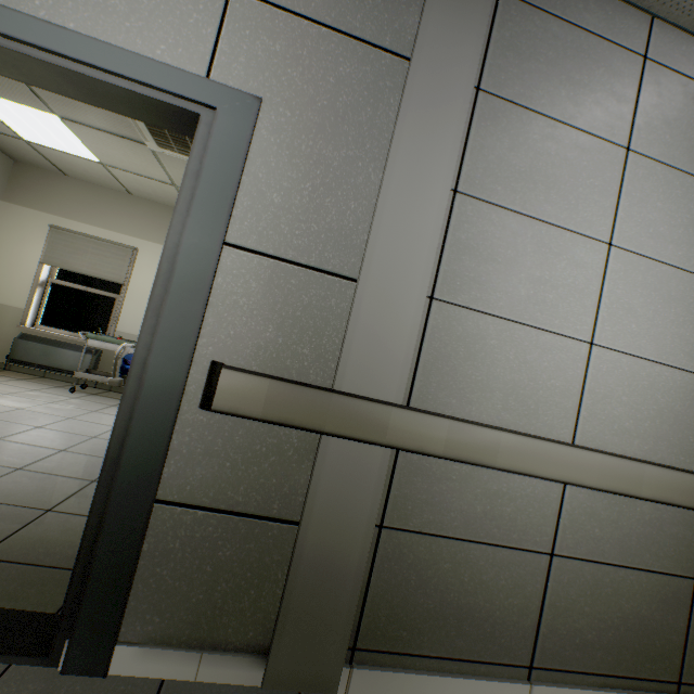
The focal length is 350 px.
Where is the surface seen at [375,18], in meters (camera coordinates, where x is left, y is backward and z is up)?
(-0.12, -1.49, 1.40)

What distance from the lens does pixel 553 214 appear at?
5.27 feet

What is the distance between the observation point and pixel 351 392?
139 centimetres

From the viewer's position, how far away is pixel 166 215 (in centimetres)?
601

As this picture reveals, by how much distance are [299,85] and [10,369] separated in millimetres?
6749

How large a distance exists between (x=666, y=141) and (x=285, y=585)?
106 inches

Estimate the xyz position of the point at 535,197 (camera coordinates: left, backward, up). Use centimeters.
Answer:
(-86, -159, 68)

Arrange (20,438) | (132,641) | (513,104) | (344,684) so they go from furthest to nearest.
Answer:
(20,438), (513,104), (344,684), (132,641)

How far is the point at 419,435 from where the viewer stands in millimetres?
1417

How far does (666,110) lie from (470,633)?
104 inches

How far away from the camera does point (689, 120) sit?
69.2 inches

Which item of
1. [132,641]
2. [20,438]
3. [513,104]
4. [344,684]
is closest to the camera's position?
[132,641]

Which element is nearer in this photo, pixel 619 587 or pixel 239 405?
pixel 239 405

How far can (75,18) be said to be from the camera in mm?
1280

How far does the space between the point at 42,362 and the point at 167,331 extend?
19.5 ft

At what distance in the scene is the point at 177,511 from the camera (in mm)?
1296

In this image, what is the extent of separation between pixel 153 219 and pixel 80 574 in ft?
20.0

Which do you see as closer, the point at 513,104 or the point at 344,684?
the point at 344,684

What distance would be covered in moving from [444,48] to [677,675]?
309 centimetres

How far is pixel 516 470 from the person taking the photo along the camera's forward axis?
1.49m

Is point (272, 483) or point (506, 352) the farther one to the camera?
point (506, 352)

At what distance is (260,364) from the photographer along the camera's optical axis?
53.7 inches

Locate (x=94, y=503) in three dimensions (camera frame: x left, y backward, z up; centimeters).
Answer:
(90, -124, -56)
